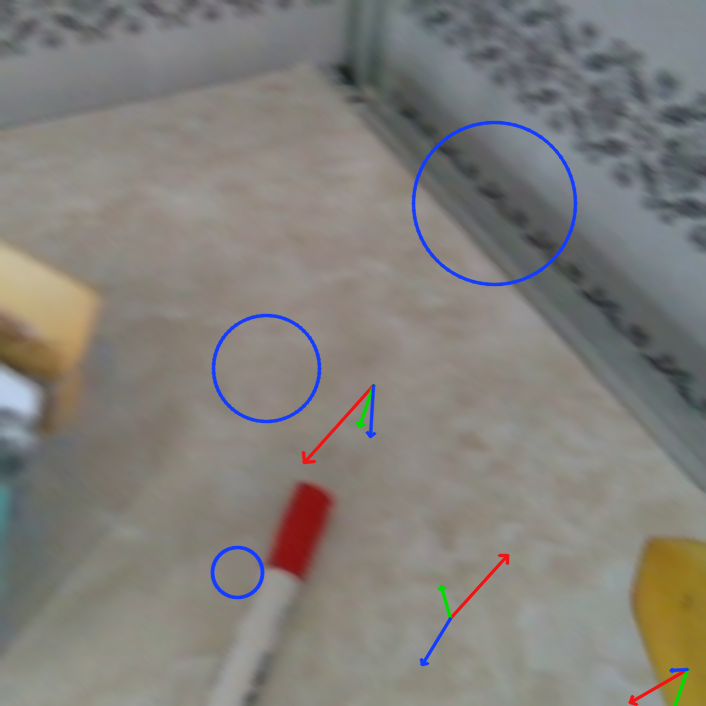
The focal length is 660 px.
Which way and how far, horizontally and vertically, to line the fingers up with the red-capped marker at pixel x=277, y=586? Left by 0.012m, then down by 0.122m.
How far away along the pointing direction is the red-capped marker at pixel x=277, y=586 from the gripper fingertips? About 0.109m.
